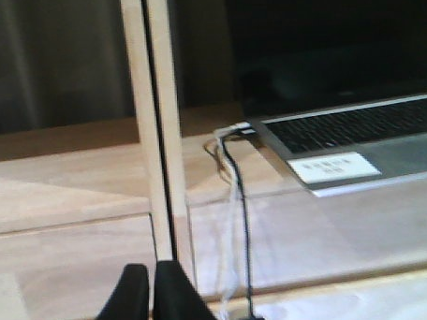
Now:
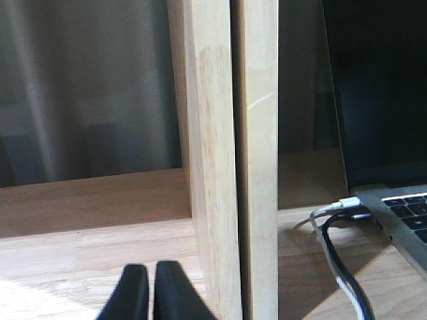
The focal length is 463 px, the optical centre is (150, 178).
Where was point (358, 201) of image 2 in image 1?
[247, 124]
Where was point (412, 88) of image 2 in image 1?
[285, 49]
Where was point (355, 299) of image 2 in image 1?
[233, 170]
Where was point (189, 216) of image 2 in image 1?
[138, 142]
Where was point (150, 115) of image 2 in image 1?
[110, 80]
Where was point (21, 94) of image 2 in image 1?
[10, 65]
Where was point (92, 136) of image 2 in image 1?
[66, 97]
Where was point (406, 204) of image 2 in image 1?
[277, 123]
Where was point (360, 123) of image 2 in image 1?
[251, 73]
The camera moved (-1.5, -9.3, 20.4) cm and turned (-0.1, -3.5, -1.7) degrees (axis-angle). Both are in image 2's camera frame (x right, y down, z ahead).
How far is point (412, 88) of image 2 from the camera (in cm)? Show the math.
Match in image 1: (285, 49)
Lens distortion: small
Without the rotation = (285, 49) rotated by (0.1, 3.5, 1.7) degrees = (320, 50)
Disparity in x = 320 - 412 = -92 px
Pixels from centre = 320 - 150 = 170 px
Depth = (focal length * move right - pixels from centre * move ahead) / disparity = (463 * (-1.5) - 170 * 20.4) / (-92) = (-694.5 - 3468) / (-92) = -4162.5 / (-92) = 45.2 cm
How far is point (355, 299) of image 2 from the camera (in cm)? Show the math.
Match in image 1: (233, 170)
Lens distortion: small
Without the rotation = (233, 170) rotated by (0.1, 3.5, 1.7) degrees = (263, 172)
Disparity in y = 172 - 299 = -127 px
Pixels from centre = 172 - 178 = -6 px
Depth = (focal length * move down - pixels from centre * move ahead) / disparity = (463 * (-9.3) - (-6) * 20.4) / (-127) = (-4305.9 - (-122.4)) / (-127) = -4183.5 / (-127) = 32.9 cm
